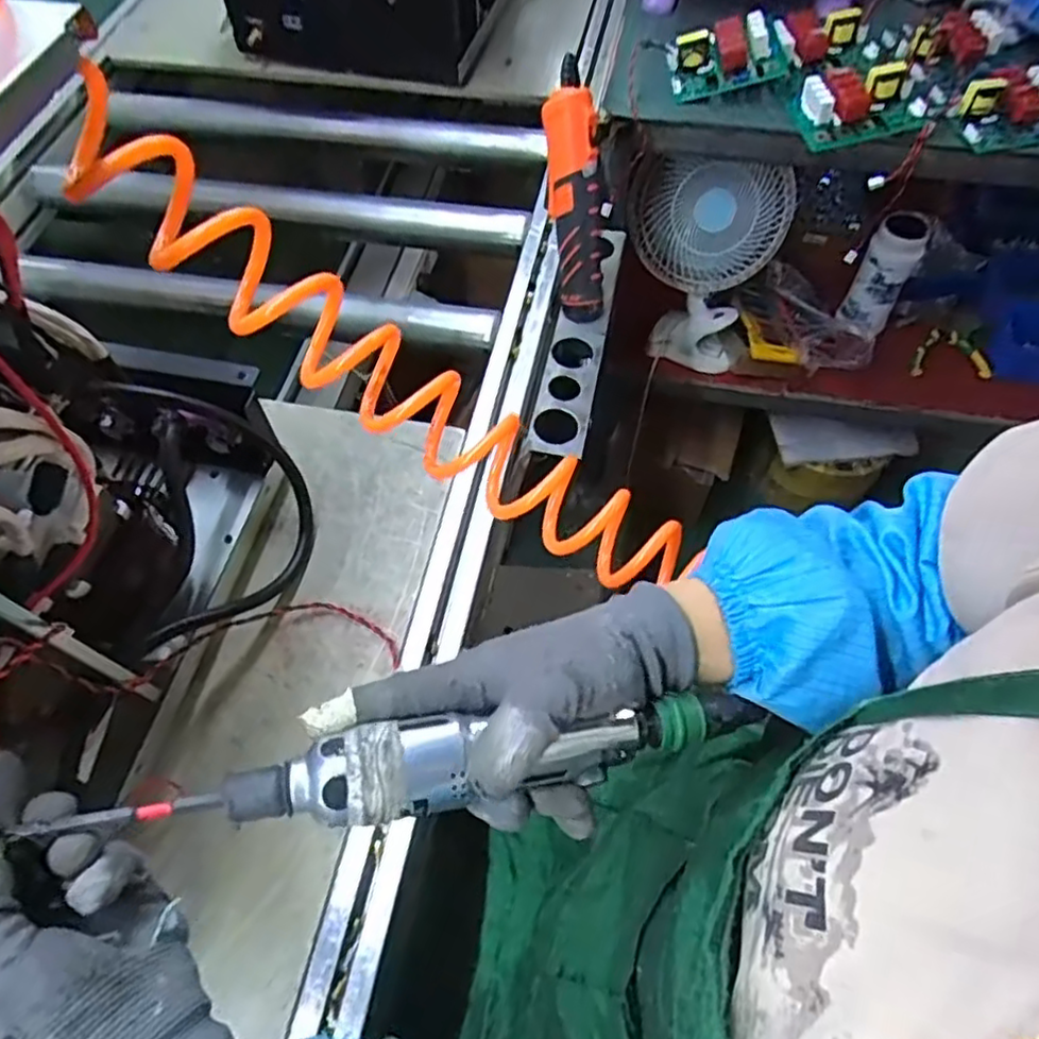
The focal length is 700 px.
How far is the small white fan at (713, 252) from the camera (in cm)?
98.1
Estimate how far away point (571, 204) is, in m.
0.623
